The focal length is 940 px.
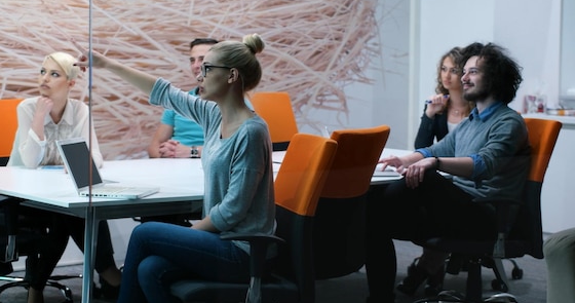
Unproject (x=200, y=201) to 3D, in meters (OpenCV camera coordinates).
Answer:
(-0.31, 0.18, 3.33)

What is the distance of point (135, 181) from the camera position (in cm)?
348

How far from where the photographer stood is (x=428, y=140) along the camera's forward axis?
3.67m

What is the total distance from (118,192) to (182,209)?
9.9 inches

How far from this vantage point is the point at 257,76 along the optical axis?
3.30m

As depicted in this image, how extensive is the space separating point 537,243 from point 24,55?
2.77m

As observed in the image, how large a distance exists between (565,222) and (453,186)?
0.72 metres

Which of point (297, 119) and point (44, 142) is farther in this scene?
point (44, 142)

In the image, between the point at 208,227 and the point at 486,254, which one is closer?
the point at 208,227

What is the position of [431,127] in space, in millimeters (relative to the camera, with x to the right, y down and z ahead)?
(564, -92, 3672)

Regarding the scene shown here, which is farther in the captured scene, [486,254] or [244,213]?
[486,254]

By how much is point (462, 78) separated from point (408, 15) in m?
0.33

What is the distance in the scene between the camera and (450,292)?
393 cm

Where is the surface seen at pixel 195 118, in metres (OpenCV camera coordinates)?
(-0.33, -0.12, 3.35)

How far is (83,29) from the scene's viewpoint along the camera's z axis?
3607 mm

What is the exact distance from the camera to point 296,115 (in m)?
3.39

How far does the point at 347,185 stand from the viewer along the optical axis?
136 inches

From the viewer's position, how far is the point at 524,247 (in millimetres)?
3987

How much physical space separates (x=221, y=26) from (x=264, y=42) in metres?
0.16

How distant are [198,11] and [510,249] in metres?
1.66

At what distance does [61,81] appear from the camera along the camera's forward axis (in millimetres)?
4184
